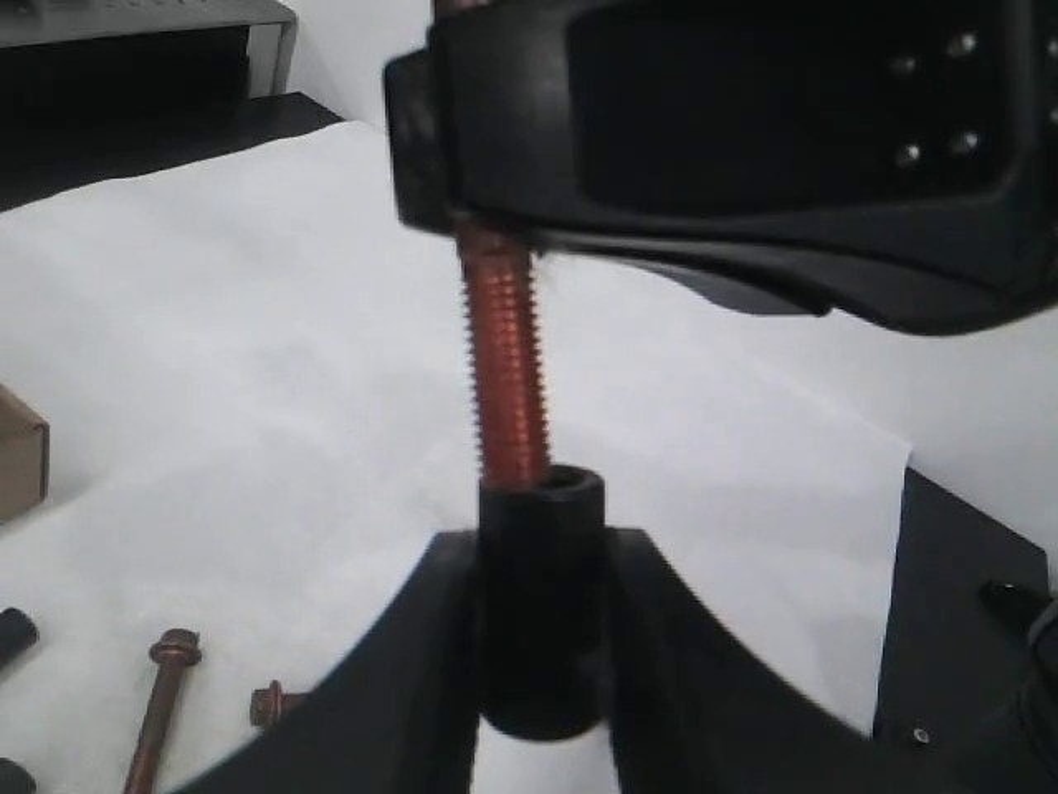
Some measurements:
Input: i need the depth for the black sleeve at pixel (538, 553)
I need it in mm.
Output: Roughly 103 mm.
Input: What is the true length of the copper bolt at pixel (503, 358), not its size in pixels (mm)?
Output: It measures roughly 34 mm.
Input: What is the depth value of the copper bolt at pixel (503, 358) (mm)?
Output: Roughly 105 mm.
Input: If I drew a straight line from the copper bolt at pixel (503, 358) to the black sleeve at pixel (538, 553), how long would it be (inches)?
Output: Roughly 1.0 in.
